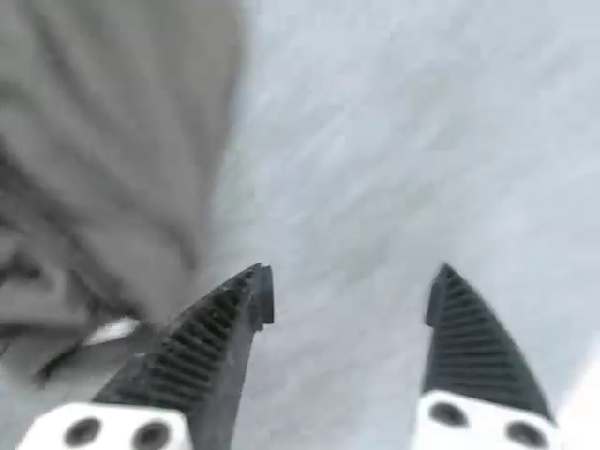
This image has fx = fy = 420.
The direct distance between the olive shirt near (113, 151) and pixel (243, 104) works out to 2.5 inches.
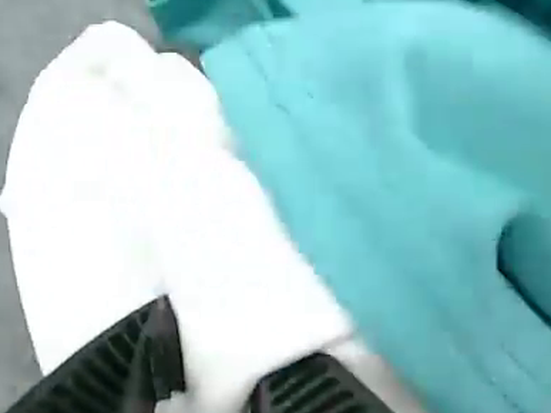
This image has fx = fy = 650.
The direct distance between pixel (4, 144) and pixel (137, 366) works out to 5.0 inches.
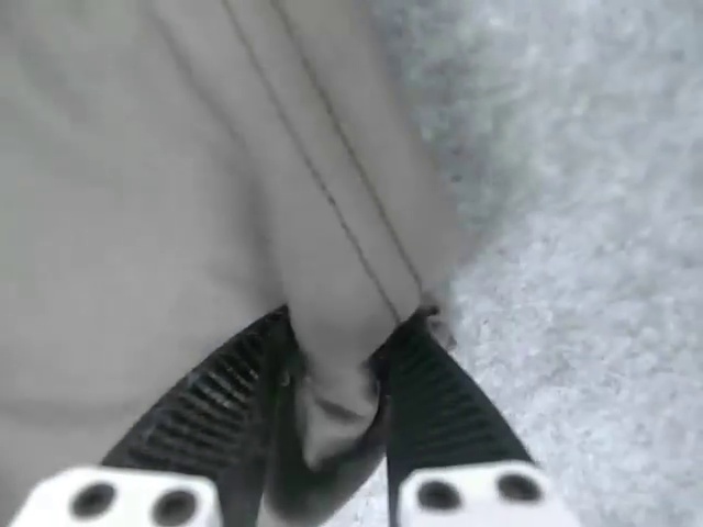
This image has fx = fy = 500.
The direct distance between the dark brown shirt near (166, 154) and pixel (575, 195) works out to 3.4 inches.
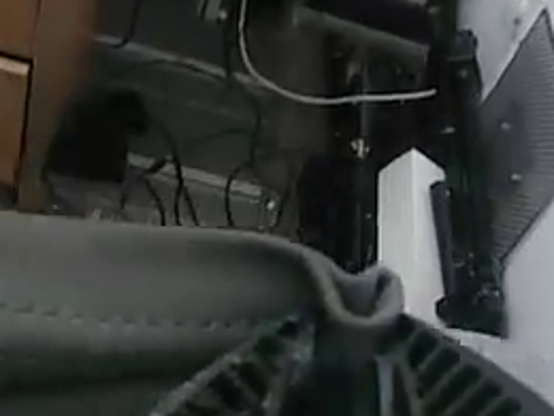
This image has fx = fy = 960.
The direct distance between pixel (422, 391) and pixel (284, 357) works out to 0.7 inches.
